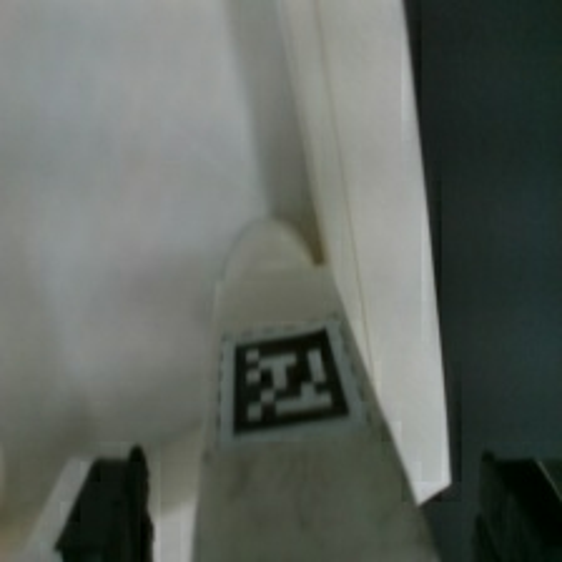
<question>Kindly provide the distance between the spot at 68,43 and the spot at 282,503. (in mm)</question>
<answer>Roughly 105 millimetres.</answer>
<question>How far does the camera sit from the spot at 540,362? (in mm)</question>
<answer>Roughly 158 millimetres.</answer>
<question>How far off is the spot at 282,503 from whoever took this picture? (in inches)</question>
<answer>Roughly 2.3 inches.</answer>
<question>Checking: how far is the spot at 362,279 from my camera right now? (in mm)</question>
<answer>Roughly 114 millimetres.</answer>
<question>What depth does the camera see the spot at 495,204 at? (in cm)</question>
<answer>Roughly 14.3 centimetres.</answer>
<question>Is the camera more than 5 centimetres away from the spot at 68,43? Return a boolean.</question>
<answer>True</answer>
